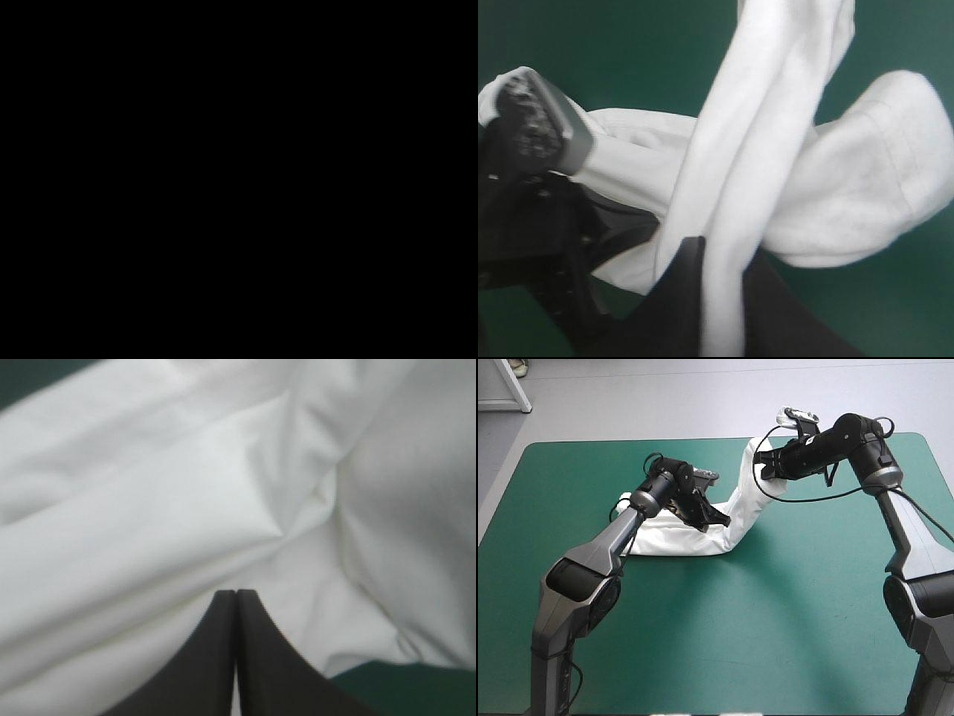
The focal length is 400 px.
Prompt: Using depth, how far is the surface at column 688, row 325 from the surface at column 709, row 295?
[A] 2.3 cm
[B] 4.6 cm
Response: A

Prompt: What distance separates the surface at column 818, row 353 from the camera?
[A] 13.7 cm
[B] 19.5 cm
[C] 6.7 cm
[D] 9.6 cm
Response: C

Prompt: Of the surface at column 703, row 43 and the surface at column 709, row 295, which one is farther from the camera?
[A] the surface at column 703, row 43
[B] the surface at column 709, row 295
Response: A

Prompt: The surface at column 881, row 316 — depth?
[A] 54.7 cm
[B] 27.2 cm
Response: B

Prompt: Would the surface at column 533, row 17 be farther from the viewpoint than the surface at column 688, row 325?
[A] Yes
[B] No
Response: A

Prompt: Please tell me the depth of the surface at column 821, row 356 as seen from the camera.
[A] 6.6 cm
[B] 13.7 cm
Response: A

